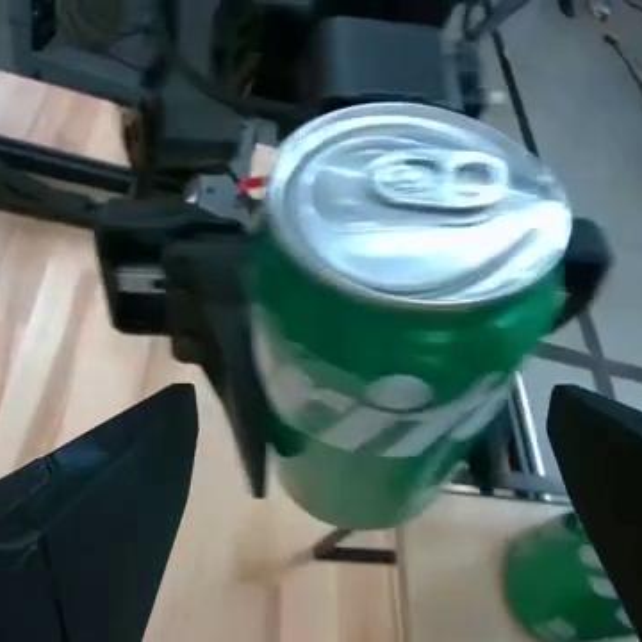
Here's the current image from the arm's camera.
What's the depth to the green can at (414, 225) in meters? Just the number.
0.101
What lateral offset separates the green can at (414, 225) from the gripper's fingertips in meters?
right by 0.004
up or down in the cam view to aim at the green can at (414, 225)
up
